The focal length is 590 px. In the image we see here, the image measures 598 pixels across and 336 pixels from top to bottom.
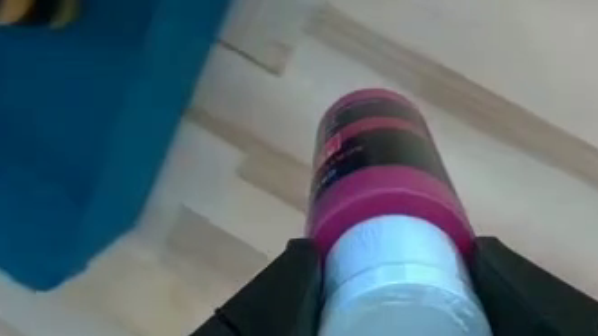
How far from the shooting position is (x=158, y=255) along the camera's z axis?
0.342 m

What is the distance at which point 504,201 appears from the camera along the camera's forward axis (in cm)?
27.5

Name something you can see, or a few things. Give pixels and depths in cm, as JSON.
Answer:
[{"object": "tray", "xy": [47, 120], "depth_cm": 35.0}]

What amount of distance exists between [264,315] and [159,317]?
0.956ft

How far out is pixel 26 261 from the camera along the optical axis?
304mm

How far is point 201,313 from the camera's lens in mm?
340

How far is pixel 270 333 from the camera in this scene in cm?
7.1

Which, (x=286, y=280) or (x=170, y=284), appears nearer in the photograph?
(x=286, y=280)

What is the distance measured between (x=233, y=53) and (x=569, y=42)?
0.162 meters

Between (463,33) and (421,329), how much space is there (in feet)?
0.684

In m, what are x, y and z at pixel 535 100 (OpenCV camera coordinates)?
(0.109, -0.031, 0.262)

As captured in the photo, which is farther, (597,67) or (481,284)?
(597,67)

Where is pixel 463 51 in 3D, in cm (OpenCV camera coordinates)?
(7.7, -5.4, 26.9)

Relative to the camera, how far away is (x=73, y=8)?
0.323 meters

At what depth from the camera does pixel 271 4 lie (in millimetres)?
295

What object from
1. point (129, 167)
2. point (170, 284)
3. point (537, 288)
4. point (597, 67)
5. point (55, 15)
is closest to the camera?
point (537, 288)

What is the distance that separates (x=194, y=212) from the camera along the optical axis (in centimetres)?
33.0

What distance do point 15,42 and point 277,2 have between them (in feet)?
0.521
